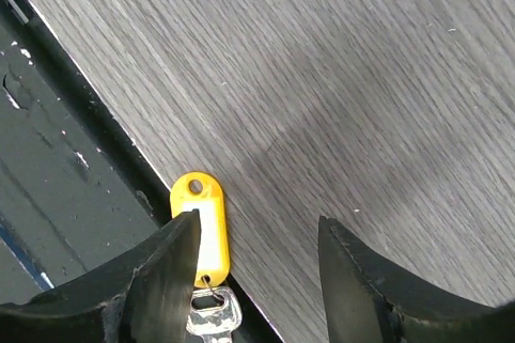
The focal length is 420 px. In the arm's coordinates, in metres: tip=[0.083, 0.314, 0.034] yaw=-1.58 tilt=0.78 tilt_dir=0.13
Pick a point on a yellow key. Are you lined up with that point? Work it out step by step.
Yellow key: pixel (205, 222)
Spot straight below the gripper: (264, 216)
Error right in the picture ≈ -0.024 m
Error up in the picture ≈ -0.002 m
Picture right, in the arm's axes = (cos(yaw), sin(yaw)) = (cos(-1.58), sin(-1.58)) = (-0.009, -1.000)
Picture up, in the arm's axes = (-sin(yaw), cos(yaw)) = (1.000, -0.009)
Move = error right * picture right + error up * picture up = -0.024 * (-0.009, -1.000) + (-0.002) * (1.000, -0.009) = (-0.002, 0.024) m
Goal = tip + move = (0.083, 0.314) + (-0.002, 0.024) = (0.081, 0.338) m
Length of the move = sqrt((-0.002)^2 + 0.024^2) = 0.024 m
Lined up (within 0.02 m)? 0.024 >= 0.02, so no
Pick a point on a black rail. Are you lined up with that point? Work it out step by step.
Black rail: pixel (17, 168)
Spot straight below the gripper: (264, 216)
Error right in the picture ≈ -0.106 m
Error up in the picture ≈ 0.018 m
Picture right, in the arm's axes = (cos(yaw), sin(yaw)) = (cos(-1.58), sin(-1.58)) = (-0.009, -1.000)
Picture up, in the arm's axes = (-sin(yaw), cos(yaw)) = (1.000, -0.009)
Move = error right * picture right + error up * picture up = -0.106 * (-0.009, -1.000) + 0.018 * (1.000, -0.009) = (0.019, 0.106) m
Goal = tip + move = (0.083, 0.314) + (0.019, 0.106) = (0.102, 0.420) m
Length of the move = sqrt(0.019^2 + 0.106^2) = 0.108 m
Lined up (within 0.02 m)? 0.108 >= 0.02, so no
